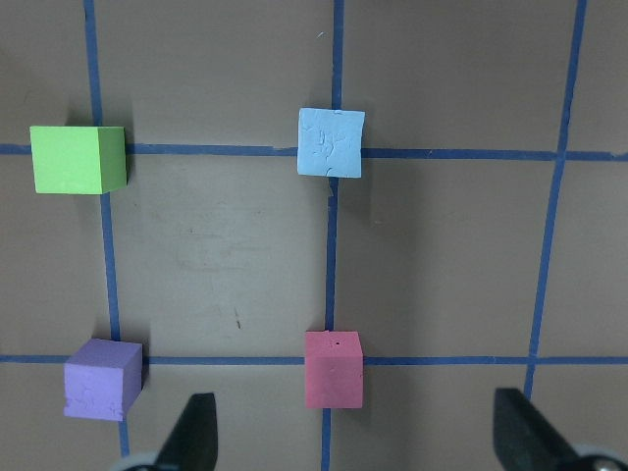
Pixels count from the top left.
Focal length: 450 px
Can you tell me whether the purple cube at (103, 372) is within 37 inches of the gripper's fingertips in a straight line? (yes/no) Answer: yes
left or right: which way does the top blue block at (330, 132) go to reach the purple cube at (103, 372)? Answer: left
The purple cube at (103, 372) is the goal: which vertical direction on screen gets the top blue block at (330, 132) there? Answer: down
Can you tell me whether moving the gripper 20 inches forward would leave its fingertips short of the top blue block at (330, 132)? (yes/no) Answer: no
